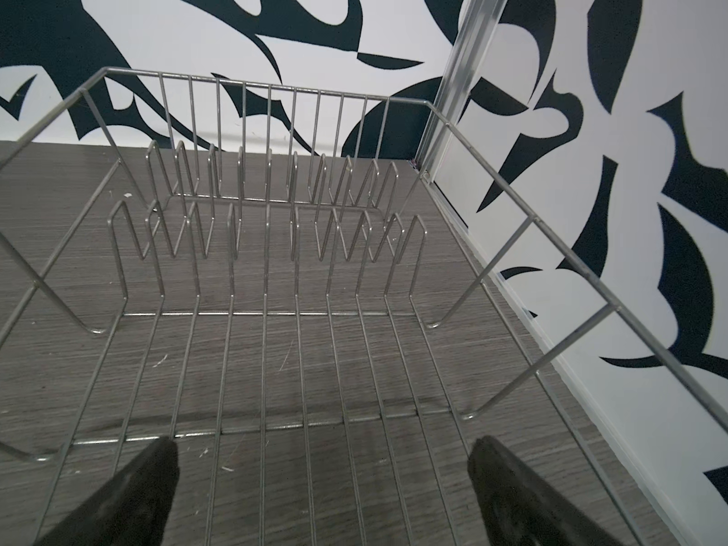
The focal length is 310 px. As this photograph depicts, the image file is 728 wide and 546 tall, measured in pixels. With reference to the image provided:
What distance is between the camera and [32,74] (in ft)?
1.072

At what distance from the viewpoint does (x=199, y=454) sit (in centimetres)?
7.9

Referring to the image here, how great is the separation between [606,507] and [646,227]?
0.211 meters

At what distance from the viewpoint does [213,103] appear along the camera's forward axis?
1.355 ft

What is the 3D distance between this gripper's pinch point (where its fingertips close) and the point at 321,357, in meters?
0.150

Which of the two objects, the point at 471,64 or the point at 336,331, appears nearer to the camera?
the point at 336,331

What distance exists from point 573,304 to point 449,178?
270 mm

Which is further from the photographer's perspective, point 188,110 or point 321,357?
point 188,110

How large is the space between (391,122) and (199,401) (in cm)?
47.5

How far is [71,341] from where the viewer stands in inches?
7.82

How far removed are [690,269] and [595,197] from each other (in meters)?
0.094

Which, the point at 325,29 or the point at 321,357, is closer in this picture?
the point at 321,357

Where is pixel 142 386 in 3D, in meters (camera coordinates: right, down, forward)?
(-0.153, 0.073, 0.192)

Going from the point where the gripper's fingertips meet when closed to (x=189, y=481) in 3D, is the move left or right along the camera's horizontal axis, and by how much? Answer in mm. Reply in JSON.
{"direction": "left", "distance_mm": 35}

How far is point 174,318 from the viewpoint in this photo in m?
0.229

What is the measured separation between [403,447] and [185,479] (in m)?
0.169

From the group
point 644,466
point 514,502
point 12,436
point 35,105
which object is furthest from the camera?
point 35,105

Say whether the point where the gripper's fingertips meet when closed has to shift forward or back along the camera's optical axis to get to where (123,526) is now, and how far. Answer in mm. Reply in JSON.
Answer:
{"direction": "back", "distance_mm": 43}

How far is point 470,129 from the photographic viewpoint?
1.603 feet

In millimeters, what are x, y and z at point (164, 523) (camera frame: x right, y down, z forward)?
(-48, 56, 67)

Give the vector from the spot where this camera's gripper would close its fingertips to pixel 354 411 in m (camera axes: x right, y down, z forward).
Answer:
(0.005, 0.042, 0.126)

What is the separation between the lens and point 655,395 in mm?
294

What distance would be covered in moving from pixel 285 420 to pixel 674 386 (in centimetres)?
31.5

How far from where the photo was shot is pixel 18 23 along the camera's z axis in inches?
11.77

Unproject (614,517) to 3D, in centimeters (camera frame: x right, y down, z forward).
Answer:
(16.1, 14.9, 22.0)

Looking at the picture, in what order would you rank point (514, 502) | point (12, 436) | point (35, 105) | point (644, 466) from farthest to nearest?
point (35, 105) > point (644, 466) > point (12, 436) > point (514, 502)

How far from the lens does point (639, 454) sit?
1.001ft
